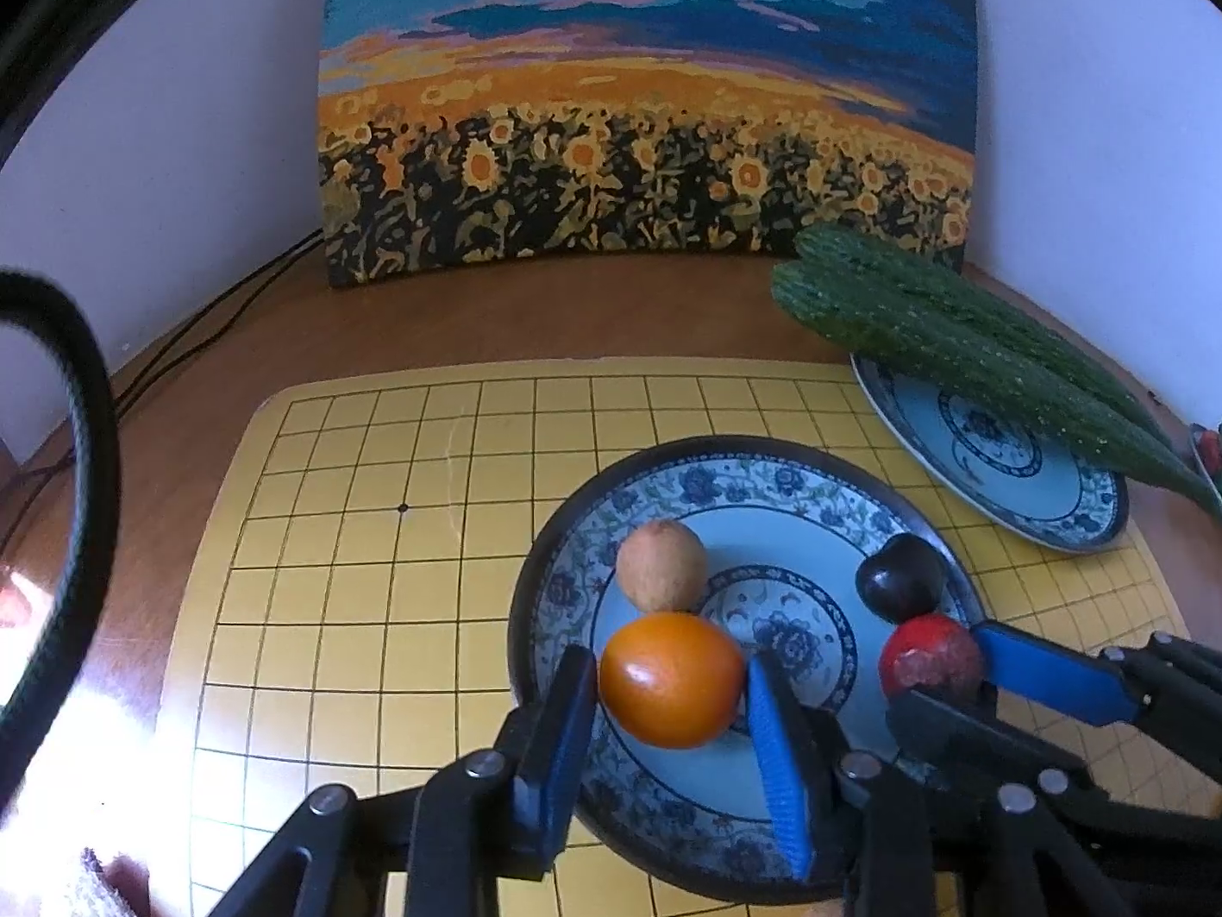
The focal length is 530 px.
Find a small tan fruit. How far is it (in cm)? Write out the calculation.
Pixel: (662, 559)
Edge pixels: (616, 565), (707, 565)
Apparent span = 707 - 616 = 91 px
Actual span ~ 2.5 cm
Depth = focal length * actual span / apparent span = 530 * 2.5 / 91 = 14.6 cm
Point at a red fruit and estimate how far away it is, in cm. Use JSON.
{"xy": [930, 653], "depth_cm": 12.6}
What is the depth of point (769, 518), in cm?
18.0
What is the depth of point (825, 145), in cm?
28.8
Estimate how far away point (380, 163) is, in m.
0.22
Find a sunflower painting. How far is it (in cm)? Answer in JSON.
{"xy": [533, 96], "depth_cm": 22.7}
